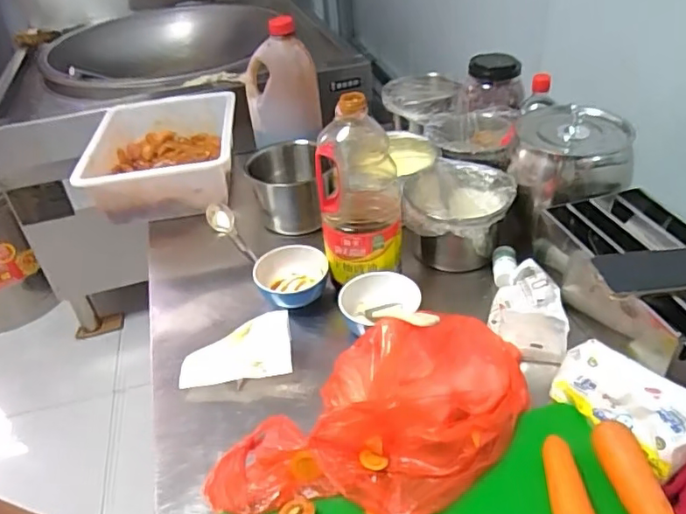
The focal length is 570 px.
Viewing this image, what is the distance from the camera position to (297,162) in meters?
1.027

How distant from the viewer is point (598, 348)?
0.619 m

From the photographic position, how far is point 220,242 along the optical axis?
0.995m

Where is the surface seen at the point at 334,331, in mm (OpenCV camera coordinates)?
(-11, 106, 803)

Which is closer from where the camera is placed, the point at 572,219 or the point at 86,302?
the point at 572,219

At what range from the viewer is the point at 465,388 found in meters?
0.606

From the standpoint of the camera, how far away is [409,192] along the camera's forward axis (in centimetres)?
89.8

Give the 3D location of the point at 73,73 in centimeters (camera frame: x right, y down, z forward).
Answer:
(-75.4, -51.4, 160.0)

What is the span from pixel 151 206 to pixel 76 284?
90.0 cm

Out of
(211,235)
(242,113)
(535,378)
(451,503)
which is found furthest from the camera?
(242,113)

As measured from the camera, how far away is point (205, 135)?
47.81 inches

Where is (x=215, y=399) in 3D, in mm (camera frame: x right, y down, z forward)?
(-159, 180, 713)

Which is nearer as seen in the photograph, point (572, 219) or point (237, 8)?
point (572, 219)

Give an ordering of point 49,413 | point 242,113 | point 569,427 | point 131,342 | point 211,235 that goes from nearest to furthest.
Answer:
point 569,427 → point 211,235 → point 242,113 → point 49,413 → point 131,342

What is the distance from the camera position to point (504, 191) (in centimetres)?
81.7

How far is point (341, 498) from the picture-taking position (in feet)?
1.877

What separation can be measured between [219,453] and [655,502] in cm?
44.1

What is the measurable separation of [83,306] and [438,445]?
152.2cm

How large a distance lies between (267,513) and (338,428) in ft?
0.356

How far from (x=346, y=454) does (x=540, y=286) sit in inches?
12.75

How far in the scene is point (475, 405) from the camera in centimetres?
60.4

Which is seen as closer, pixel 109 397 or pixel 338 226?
pixel 338 226

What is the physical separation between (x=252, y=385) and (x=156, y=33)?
189.0 cm
